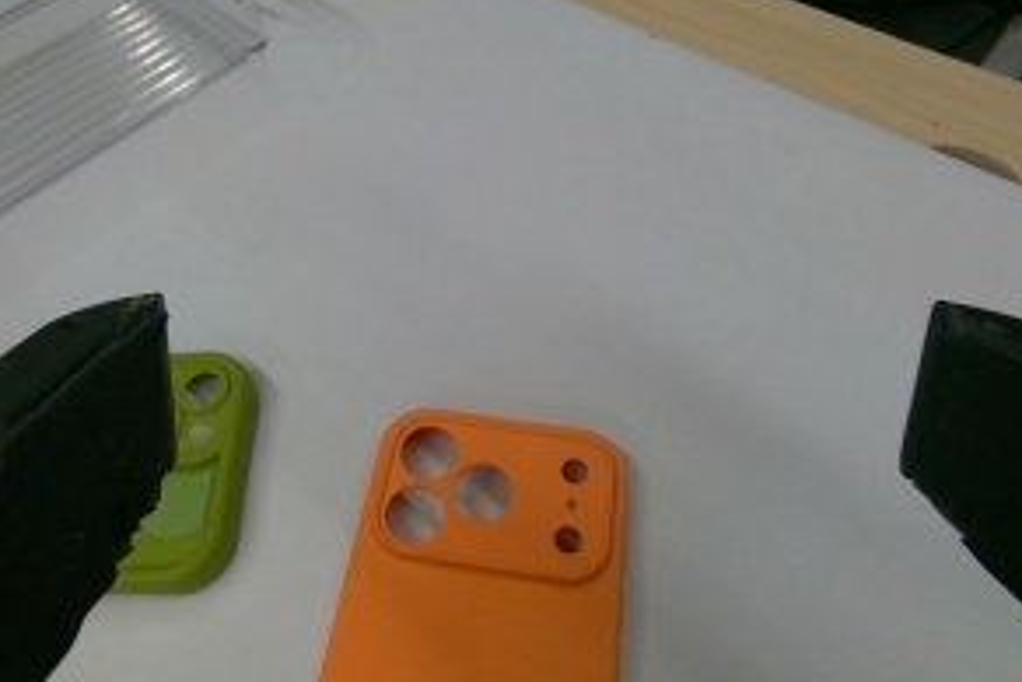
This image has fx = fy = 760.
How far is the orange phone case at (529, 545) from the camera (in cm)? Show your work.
Actual size ≈ 7.5 cm
Edge pixels: (355, 545), (624, 545)
Size in the image = 624 - 355 = 269 px
Depth = focal length · actual size / size in the image = 760 · 7.5 / 269 = 21.2 cm
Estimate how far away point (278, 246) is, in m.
0.299
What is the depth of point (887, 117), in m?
0.351
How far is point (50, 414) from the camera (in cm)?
6.3
